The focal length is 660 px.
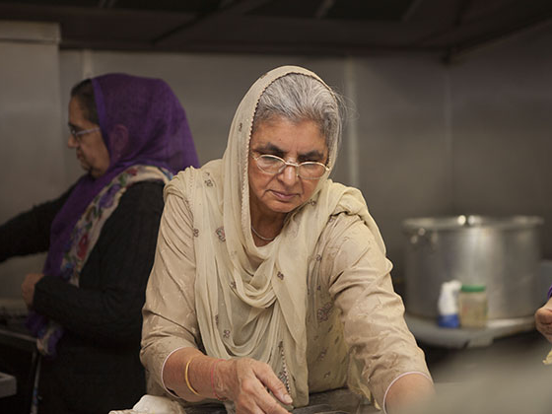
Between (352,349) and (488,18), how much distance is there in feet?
6.86

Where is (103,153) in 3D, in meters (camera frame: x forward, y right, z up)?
(1.71, -0.44, 0.14)

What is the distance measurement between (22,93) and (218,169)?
4.95 ft

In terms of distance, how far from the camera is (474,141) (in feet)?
11.1

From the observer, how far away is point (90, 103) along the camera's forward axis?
5.53 ft

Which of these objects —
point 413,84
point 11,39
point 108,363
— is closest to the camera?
point 108,363

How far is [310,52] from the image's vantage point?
300cm

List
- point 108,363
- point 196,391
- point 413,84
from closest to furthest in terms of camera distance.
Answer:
point 196,391 < point 108,363 < point 413,84

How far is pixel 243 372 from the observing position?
0.99m

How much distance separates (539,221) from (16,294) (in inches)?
79.1

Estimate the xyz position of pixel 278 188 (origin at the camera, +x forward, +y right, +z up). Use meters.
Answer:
(1.14, 0.00, 0.03)

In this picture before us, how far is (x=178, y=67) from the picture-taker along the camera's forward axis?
2.83 m

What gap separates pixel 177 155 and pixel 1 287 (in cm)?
116

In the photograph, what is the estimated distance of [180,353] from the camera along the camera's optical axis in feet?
3.61

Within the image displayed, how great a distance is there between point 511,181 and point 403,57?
814 millimetres

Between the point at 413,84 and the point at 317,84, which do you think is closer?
the point at 317,84

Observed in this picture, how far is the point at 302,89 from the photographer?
112 centimetres

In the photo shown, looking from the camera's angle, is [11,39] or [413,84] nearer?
[11,39]

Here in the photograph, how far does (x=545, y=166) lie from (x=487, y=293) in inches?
33.9

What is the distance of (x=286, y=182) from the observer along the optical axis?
112 centimetres

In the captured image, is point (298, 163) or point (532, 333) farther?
point (532, 333)

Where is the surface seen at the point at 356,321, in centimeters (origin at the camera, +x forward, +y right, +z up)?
(109, 13, -19)

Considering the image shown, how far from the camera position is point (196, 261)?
1180 millimetres
